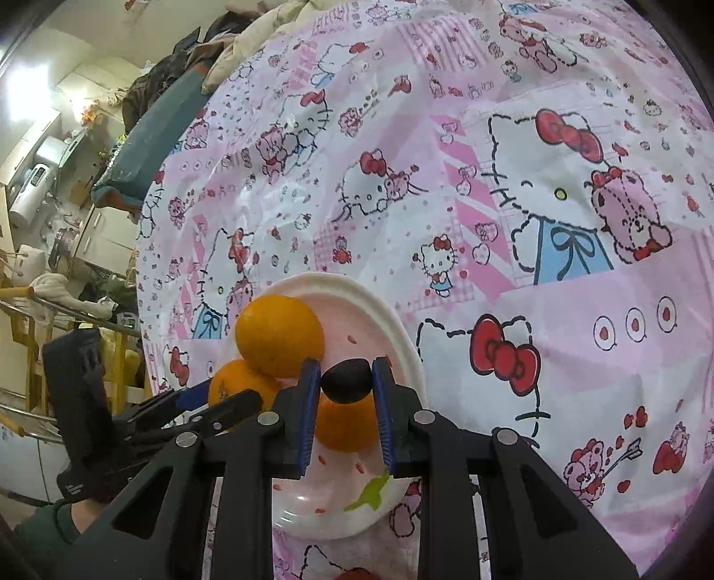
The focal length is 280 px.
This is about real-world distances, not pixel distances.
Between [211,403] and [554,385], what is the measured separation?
0.228 meters

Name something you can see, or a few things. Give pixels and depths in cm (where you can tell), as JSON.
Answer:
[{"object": "small dark fruit", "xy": [347, 382], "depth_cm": 11.7}, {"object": "tangerine", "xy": [344, 426], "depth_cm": 14.3}, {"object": "red fruit", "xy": [357, 573]}]

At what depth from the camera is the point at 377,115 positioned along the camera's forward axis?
8.20 inches

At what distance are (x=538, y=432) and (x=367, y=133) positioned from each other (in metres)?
0.251

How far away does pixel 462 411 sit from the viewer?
5.05 inches

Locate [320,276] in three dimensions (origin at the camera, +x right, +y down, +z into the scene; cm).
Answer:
(-1.8, -1.5, 19.4)

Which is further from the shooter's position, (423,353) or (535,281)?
(423,353)

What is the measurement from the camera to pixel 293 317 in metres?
0.175

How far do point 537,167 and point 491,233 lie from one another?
6.0cm

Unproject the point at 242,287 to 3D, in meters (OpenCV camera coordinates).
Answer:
(-0.104, -0.009, 0.261)

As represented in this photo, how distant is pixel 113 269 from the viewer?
168.7 cm

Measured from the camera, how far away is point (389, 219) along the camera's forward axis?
0.192 meters

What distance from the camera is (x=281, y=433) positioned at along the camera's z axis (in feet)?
0.241

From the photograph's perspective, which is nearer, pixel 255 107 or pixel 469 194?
pixel 469 194

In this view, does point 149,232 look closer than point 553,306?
No

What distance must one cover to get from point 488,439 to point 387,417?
33 millimetres

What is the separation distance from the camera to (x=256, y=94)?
0.372m

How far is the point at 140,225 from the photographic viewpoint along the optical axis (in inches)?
14.03
